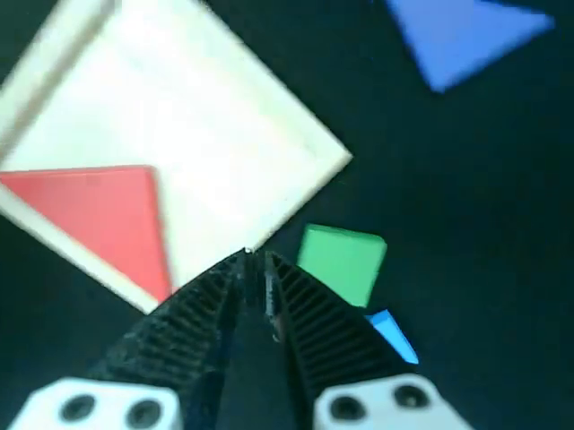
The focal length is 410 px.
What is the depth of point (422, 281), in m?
0.203
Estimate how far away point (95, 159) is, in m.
0.180
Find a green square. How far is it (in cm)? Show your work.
Pixel: (341, 260)
Endpoints: (300, 248), (378, 274)
Apparent span = √((378 − 300)² + (274 − 248)²) = 82 px
Actual span ≈ 3.9 cm
Depth = focal length × actual span ÷ apparent span = 410 × 3.9 ÷ 82 = 19.5 cm
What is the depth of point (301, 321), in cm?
9.7
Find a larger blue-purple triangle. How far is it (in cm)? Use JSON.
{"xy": [462, 37], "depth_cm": 15.7}
